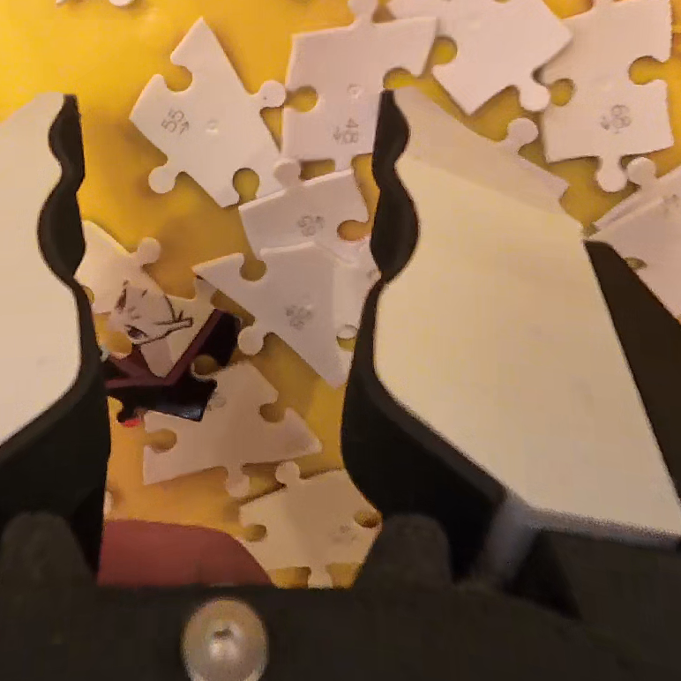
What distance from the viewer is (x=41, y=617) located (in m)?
0.055

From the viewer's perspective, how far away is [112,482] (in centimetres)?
17.2

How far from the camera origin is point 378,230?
0.345 ft

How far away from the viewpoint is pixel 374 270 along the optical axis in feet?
0.506

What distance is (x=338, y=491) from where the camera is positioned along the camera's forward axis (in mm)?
176

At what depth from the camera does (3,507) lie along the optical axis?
6.8 centimetres
